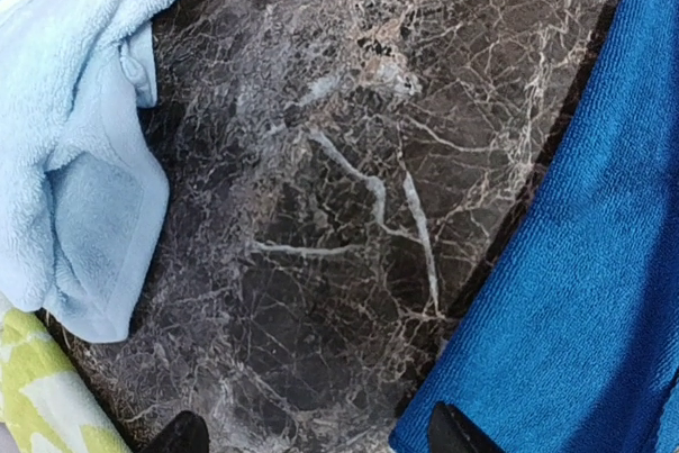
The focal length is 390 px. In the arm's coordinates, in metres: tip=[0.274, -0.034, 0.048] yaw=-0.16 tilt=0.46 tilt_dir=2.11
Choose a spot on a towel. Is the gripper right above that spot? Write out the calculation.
Towel: at (560, 361)
Where the gripper would land: (350, 370)
Offset right in the image ≈ 0.072 m
Offset up in the image ≈ 0.009 m
Image right, in the arm's axes = (cos(yaw), sin(yaw)) = (cos(-0.16), sin(-0.16)) = (0.987, -0.159)
Image up, in the arm's axes = (-sin(yaw), cos(yaw)) = (0.159, 0.987)
Move = offset right · image right + offset up · image up = 0.072 · (0.987, -0.159) + 0.009 · (0.159, 0.987) = (0.072, -0.003) m
Target = tip + move = (0.274, -0.034) + (0.072, -0.003) = (0.346, -0.037) m
Distance to move = √(0.072² + (-0.003)²) = 0.072 m
Lined up (within 0.02 m)? 0.072 ≥ 0.02, so no
